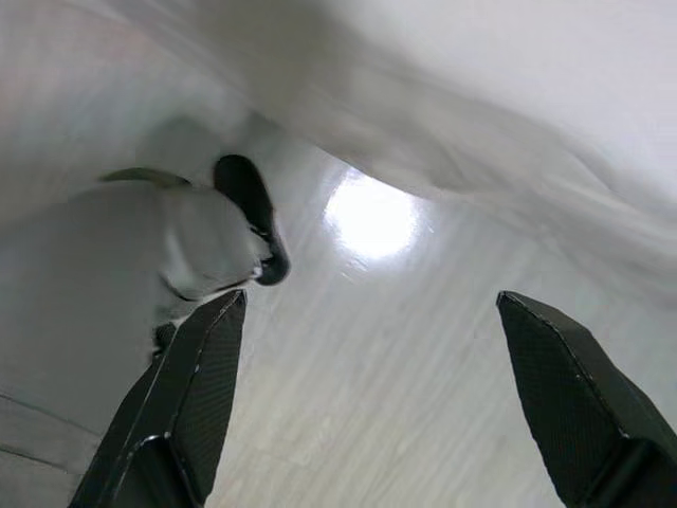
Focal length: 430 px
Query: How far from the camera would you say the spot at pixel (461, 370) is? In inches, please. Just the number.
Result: 26.4
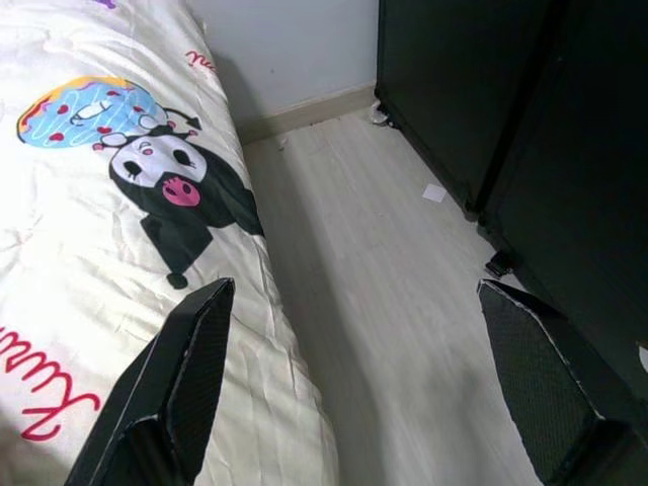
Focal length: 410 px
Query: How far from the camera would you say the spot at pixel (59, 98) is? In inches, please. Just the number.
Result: 18.6
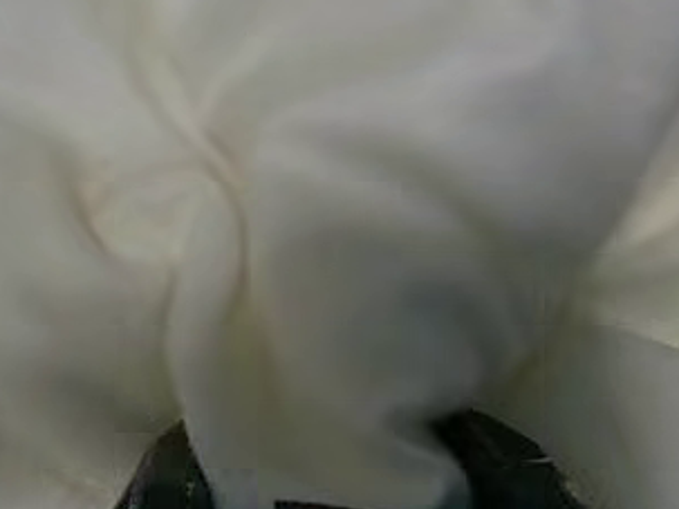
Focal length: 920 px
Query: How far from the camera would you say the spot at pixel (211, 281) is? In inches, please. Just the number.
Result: 3.3
